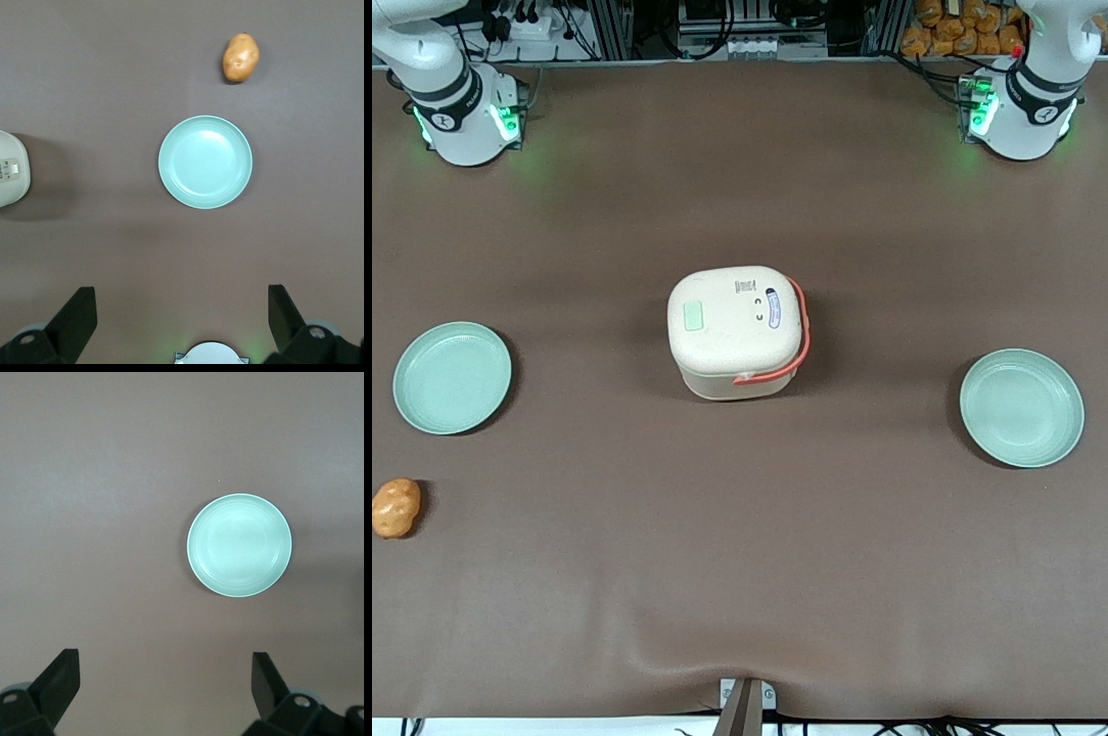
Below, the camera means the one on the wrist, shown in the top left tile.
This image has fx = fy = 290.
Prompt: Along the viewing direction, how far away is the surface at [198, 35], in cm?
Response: About 60.4 centimeters.

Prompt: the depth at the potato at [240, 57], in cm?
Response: About 55.1 centimeters.

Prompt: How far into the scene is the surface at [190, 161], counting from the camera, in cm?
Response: About 63.6 centimeters.

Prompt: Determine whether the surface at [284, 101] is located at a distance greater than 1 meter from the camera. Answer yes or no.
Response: No.

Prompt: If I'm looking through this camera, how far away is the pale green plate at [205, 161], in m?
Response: About 0.633 meters.

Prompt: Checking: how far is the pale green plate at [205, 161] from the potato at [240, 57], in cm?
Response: About 21.9 centimeters.

